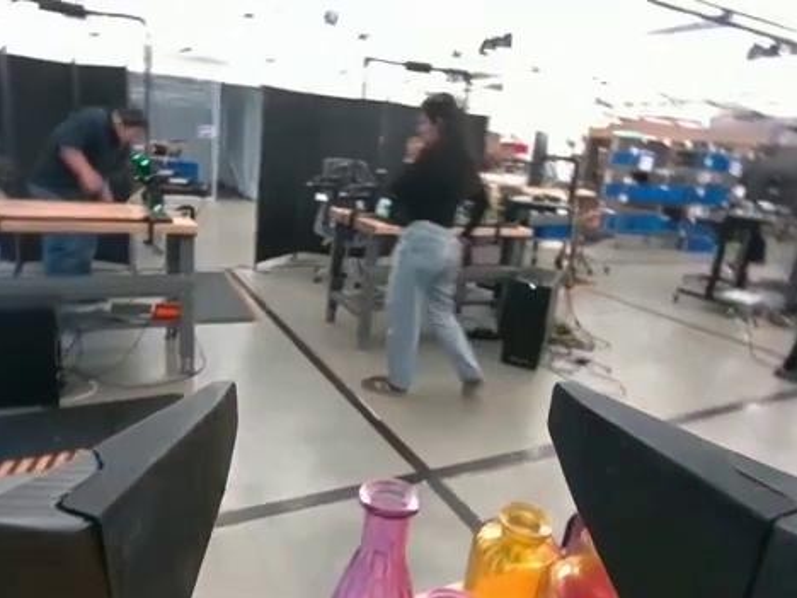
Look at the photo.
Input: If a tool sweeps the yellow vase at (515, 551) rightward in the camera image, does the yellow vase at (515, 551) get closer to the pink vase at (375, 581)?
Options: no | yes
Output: no
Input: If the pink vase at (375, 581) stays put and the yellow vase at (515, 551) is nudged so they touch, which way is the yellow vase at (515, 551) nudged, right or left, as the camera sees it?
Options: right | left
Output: left
